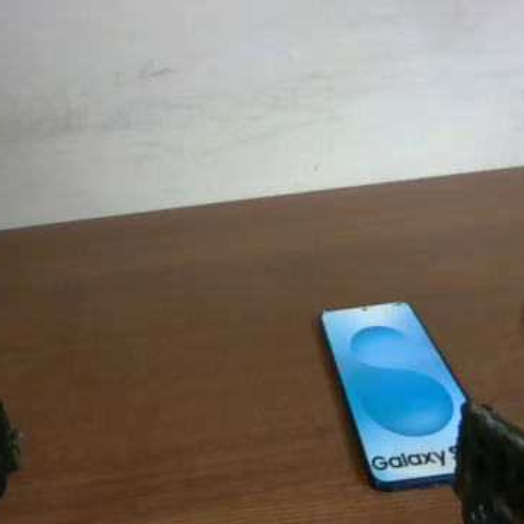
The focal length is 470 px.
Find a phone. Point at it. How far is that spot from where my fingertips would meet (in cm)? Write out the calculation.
Where the fingertips would meet: at (237, 430), depth ≈ 9.5 cm
Phone: at (402, 390), depth ≈ 31.4 cm
Ahead = object depth - fingertip depth = 31.4 - 9.5 = 21.9 cm
Right of the fingertips ≈ 10.7 cm
Down from the fingertips ≈ 5.1 cm
Total distance = sqrt(ahead^2 + right^2 + down^2) = sqrt(21.9^2 + 10.7^2 + 5.1^2) = 24.9 cm
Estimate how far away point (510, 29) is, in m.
0.54
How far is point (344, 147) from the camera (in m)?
0.60
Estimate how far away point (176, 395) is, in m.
0.34
